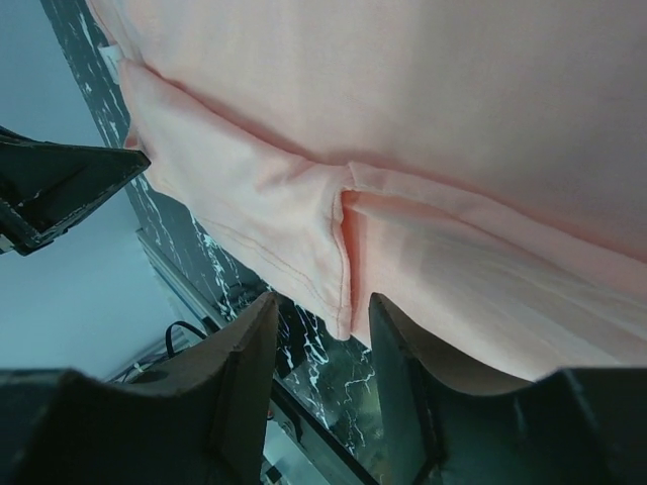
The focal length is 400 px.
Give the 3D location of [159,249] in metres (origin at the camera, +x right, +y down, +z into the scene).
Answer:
(-0.241, 0.003, 0.565)

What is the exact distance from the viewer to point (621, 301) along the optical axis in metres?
0.099

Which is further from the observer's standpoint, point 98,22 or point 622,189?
point 98,22

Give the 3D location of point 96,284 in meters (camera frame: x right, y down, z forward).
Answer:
(-0.378, 0.062, 0.643)

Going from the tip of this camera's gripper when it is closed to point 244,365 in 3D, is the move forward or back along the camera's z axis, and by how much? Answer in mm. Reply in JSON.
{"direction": "back", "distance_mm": 61}

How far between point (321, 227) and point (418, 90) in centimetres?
7.4

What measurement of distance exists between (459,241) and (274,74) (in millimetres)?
101

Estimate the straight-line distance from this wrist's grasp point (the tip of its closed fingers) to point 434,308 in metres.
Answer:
0.045

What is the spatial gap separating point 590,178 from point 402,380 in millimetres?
64

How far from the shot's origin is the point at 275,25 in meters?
0.147

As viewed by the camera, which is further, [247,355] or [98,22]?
[98,22]

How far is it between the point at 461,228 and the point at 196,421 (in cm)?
9.6

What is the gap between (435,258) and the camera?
5.56 inches

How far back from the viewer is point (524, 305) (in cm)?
12.3

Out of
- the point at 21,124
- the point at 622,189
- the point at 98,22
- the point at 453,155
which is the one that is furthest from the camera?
the point at 21,124

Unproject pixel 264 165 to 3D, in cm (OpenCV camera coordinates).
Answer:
(-2.9, -3.8, 18.4)

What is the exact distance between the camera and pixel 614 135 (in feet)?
0.276

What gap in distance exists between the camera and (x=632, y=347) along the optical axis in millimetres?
103

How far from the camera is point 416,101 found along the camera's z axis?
118 millimetres

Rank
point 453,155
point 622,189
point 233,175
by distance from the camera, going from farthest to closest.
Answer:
point 233,175
point 453,155
point 622,189

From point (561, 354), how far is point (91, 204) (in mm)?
277

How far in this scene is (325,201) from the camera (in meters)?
0.160

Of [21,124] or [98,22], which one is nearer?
[98,22]

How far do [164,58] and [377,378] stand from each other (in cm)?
21.1

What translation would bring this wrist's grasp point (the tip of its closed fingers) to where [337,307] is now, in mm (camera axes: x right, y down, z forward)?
(6, 10, 44)

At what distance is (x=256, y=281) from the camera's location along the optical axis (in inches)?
12.65

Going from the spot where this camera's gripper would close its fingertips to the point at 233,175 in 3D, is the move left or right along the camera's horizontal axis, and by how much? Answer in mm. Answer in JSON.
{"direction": "left", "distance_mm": 49}
